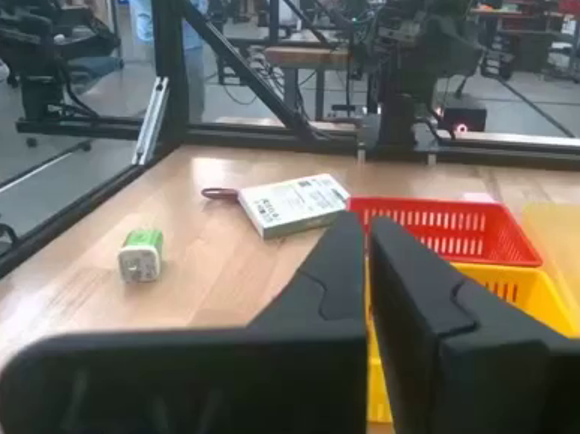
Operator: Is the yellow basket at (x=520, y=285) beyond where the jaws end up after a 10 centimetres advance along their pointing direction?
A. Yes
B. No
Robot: A. Yes
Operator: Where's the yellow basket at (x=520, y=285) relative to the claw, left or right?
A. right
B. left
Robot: A. right
